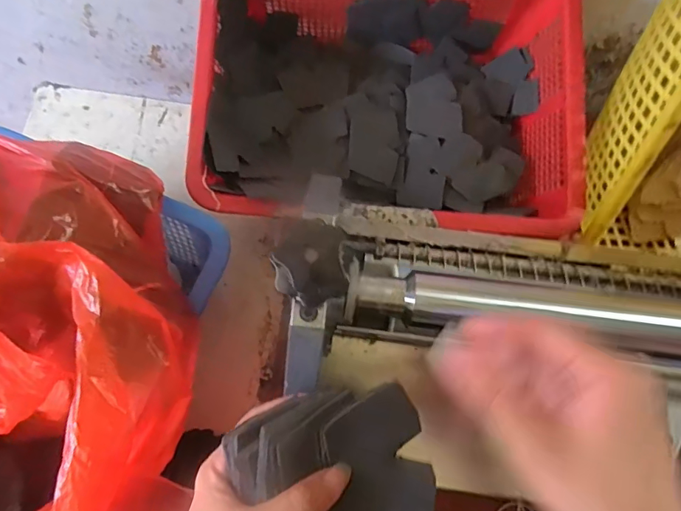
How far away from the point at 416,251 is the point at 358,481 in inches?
8.28

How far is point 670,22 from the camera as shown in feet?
1.361

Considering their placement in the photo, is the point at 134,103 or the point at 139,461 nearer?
the point at 139,461

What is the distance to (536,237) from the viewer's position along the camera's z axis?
457mm

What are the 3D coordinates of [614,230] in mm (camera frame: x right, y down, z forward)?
(328, -30, 587)

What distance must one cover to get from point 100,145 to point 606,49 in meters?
0.697

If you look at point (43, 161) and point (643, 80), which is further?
point (643, 80)

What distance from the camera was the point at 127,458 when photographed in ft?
1.005

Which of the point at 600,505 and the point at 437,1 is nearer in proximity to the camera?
the point at 600,505

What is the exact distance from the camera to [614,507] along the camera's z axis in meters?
0.200

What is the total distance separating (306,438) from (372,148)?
1.197ft

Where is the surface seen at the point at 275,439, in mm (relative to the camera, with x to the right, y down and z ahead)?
(-33, 92, 236)

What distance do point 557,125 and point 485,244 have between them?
17.2 centimetres

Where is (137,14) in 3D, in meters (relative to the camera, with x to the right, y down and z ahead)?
(-0.263, -0.312, 0.596)

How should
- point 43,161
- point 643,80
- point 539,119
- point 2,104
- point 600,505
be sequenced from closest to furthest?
point 600,505 < point 43,161 < point 643,80 < point 539,119 < point 2,104

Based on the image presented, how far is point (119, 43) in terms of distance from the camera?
651 mm

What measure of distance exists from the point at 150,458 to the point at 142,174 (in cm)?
23.6

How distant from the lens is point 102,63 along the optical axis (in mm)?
701

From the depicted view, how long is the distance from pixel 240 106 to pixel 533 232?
0.334 meters

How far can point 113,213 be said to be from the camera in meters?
0.371

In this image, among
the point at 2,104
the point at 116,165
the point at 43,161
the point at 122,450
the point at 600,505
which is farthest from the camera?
the point at 2,104

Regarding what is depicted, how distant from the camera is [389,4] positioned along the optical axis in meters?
0.548

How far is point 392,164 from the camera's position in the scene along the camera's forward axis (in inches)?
20.90
